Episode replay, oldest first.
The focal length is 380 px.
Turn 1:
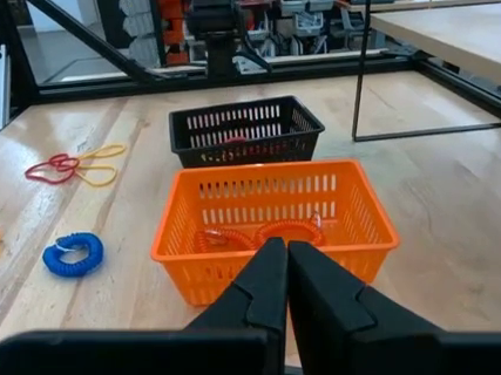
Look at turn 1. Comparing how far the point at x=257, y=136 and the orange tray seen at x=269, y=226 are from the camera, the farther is the point at x=257, y=136.
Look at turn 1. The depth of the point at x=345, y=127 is 51.6 cm.
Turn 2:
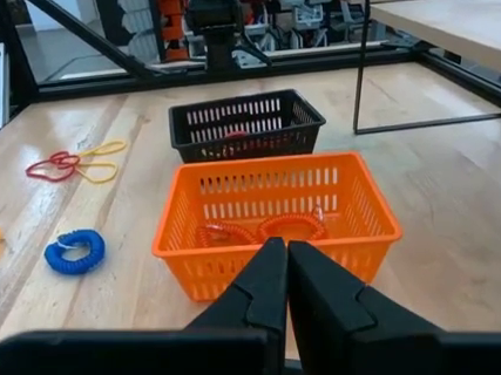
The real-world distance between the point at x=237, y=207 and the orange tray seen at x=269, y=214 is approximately 2.9 cm.
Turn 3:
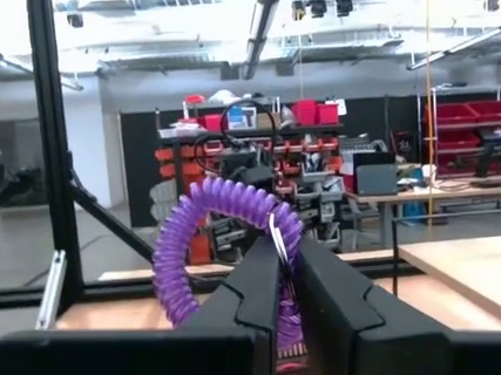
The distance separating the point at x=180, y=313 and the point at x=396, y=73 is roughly 475.4 cm.
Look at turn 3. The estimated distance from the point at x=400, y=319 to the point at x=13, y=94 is 490.1 cm.
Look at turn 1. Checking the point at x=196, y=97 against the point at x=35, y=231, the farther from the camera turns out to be the point at x=196, y=97.
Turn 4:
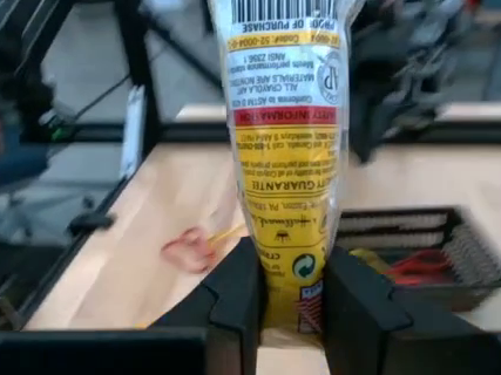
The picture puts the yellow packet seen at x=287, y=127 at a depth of 7.9 cm.
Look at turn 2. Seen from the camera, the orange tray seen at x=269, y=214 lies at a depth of 33.6 cm.
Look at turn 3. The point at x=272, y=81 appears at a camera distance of 426.9 cm.
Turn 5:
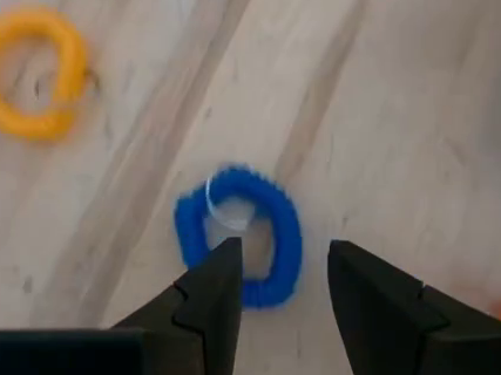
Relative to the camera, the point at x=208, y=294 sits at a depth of 7.0 cm.
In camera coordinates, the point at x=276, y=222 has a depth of 13.5 cm.
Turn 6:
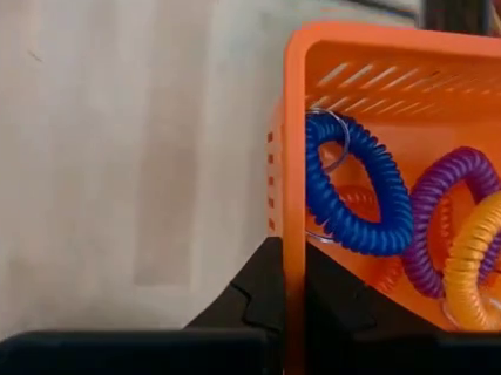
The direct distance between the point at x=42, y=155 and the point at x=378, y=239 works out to 25.1 cm.
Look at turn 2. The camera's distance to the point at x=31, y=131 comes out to 56.9 cm.
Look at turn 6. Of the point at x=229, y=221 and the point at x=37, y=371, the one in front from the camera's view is the point at x=37, y=371.
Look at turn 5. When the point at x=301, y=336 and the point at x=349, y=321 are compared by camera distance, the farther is the point at x=301, y=336.
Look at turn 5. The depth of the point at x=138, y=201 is 14.4 cm.
